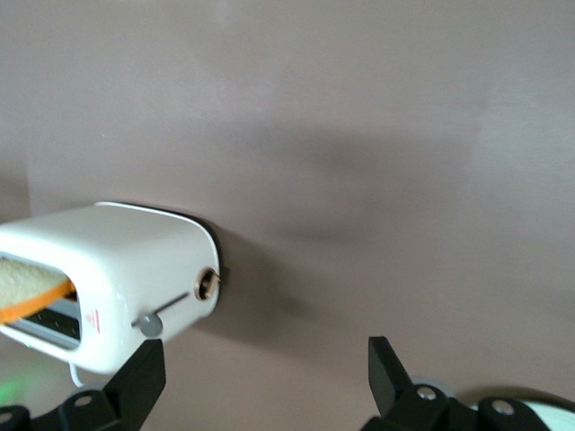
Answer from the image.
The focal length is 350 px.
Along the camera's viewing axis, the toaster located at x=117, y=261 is 31.4 cm out.
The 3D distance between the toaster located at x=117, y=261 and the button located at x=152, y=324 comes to 6.6 cm.
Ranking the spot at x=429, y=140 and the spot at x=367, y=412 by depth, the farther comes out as the spot at x=367, y=412.
